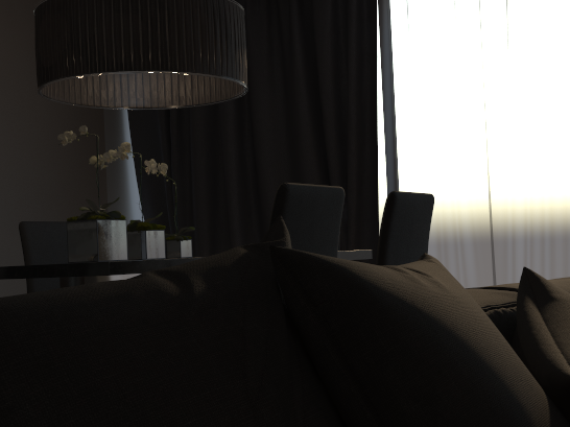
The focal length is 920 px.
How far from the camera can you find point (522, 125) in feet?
18.5

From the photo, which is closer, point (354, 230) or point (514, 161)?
point (514, 161)

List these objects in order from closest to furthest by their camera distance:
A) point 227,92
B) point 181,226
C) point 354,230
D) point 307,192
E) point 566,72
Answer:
point 307,192 < point 227,92 < point 566,72 < point 354,230 < point 181,226

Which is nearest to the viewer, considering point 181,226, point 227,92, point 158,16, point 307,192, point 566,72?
point 307,192

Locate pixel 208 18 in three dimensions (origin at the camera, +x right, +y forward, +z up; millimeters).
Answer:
(-274, 3350, 704)

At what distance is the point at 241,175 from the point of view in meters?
6.31

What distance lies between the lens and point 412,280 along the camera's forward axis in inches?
42.0

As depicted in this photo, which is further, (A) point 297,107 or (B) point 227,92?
(A) point 297,107

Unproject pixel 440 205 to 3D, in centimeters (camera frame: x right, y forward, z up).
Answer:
(100, 587, 5)

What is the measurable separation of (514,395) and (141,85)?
272 centimetres

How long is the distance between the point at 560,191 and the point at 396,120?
3.86 ft

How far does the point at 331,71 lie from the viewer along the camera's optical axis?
6011 mm

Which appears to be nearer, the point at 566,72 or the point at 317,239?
the point at 317,239

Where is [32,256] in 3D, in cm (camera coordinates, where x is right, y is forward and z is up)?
(-114, 425, -20)

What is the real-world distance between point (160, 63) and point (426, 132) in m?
2.98

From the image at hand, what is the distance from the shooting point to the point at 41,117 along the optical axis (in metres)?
6.04

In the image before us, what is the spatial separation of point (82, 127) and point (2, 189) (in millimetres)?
2499

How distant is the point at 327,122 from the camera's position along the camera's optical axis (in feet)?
19.7

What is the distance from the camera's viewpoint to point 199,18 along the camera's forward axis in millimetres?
3332

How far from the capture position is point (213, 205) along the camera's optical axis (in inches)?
252

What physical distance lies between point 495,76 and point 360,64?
871 mm

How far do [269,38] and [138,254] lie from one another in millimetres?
3100

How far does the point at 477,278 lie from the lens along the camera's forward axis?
5.75 metres
